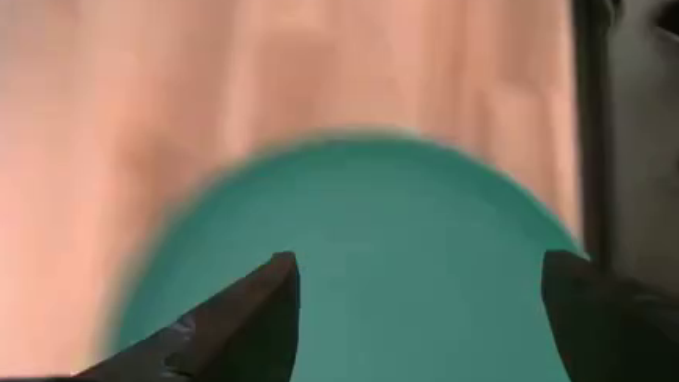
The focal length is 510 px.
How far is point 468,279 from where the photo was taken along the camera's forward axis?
269 millimetres

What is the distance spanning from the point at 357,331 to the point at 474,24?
194 millimetres

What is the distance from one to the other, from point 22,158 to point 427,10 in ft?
0.879

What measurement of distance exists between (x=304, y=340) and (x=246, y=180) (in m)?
0.094

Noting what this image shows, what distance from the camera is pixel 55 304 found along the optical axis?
12.22 inches

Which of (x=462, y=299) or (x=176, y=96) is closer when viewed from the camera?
(x=462, y=299)

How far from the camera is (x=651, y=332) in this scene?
0.068 metres

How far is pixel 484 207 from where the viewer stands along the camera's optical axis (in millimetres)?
268

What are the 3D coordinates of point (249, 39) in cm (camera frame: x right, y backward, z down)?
(-5.5, -32.0, -9.4)

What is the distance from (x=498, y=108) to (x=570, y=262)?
0.699ft

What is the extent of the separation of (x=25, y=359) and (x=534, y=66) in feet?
1.131

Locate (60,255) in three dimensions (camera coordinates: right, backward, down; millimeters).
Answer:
(-167, -315, 39)

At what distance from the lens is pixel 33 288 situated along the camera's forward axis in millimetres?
314

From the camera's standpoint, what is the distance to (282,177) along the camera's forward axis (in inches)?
11.31

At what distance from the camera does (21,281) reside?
31.6 cm

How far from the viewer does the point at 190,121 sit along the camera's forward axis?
1.041 ft

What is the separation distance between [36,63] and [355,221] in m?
0.232

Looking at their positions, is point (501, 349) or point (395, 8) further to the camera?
point (395, 8)

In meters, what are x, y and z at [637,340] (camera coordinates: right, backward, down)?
(0.044, -0.071, 0.022)

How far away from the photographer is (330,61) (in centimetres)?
31.1

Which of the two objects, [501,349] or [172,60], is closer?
[501,349]
